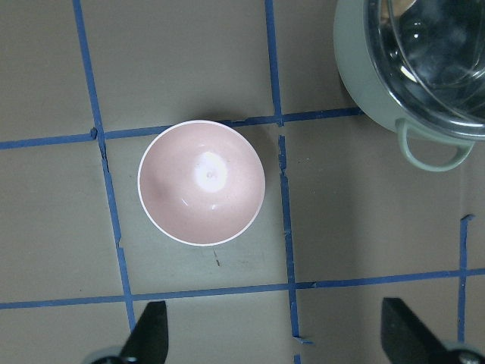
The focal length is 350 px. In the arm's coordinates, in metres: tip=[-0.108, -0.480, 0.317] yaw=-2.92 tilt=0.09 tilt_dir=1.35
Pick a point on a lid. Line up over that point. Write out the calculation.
Lid: pixel (427, 45)
Where the gripper would land: (263, 192)
Gap right in the picture ~ 0.183 m
Gap up in the picture ~ 0.165 m
Picture right, in the arm's axes = (cos(yaw), sin(yaw)) = (cos(-2.92), sin(-2.92)) = (-0.976, -0.220)
Picture up, in the arm's axes = (-sin(yaw), cos(yaw)) = (0.220, -0.976)
Move = gap right * picture right + gap up * picture up = 0.183 * (-0.976, -0.220) + 0.165 * (0.220, -0.976) = (-0.142, -0.201) m
New position = tip + move = (-0.108, -0.480) + (-0.142, -0.201) = (-0.250, -0.681) m
Distance to move = sqrt((-0.142)**2 + (-0.201)**2) = 0.246 m
Lined up before moving (within 0.02 m)? 0.246 >= 0.02, so no
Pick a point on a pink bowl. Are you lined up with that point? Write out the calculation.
Pink bowl: pixel (201, 174)
Where the gripper would land: (263, 192)
Gap right in the picture ~ -0.082 m
Gap up in the picture ~ 0.012 m
Picture right, in the arm's axes = (cos(yaw), sin(yaw)) = (cos(-2.92), sin(-2.92)) = (-0.976, -0.220)
Picture up, in the arm's axes = (-sin(yaw), cos(yaw)) = (0.220, -0.976)
Move = gap right * picture right + gap up * picture up = -0.082 * (-0.976, -0.220) + 0.012 * (0.220, -0.976) = (0.083, 0.006) m
New position = tip + move = (-0.108, -0.480) + (0.083, 0.006) = (-0.025, -0.474) m
Distance to move = sqrt(0.083**2 + 0.006**2) = 0.083 m
Lined up (within 0.02 m)? 0.083 >= 0.02, so no
